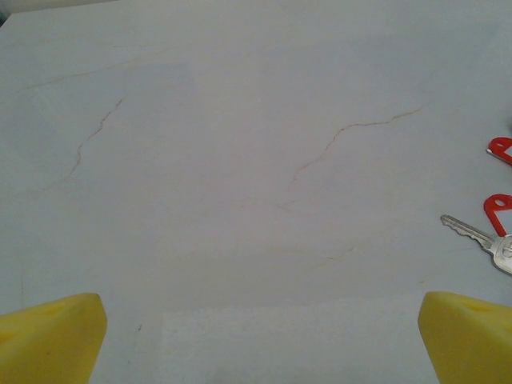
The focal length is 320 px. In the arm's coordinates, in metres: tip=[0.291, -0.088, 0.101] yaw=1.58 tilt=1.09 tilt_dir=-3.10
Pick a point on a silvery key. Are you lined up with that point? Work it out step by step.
Silvery key: at (478, 237)
Where the gripper would land if it went straight down: (273, 358)
Gap right in the image ≈ 0.129 m
Gap up in the image ≈ 0.064 m
Image right, in the arm's axes = (cos(yaw), sin(yaw)) = (cos(1.58), sin(1.58)) = (-0.009, 1.000)
Image up, in the arm's axes = (-sin(yaw), cos(yaw)) = (-1.000, -0.009)
Move = gap right × image right + gap up × image up = 0.129 × (-0.009, 1.000) + 0.064 × (-1.000, -0.009) = (-0.065, 0.128) m
New position = tip + move = (0.291, -0.088) + (-0.065, 0.128) = (0.226, 0.040) m
Distance to move = √((-0.065)² + 0.128²) = 0.144 m
Lined up (within 0.02 m)? 0.144 ≥ 0.02, so no
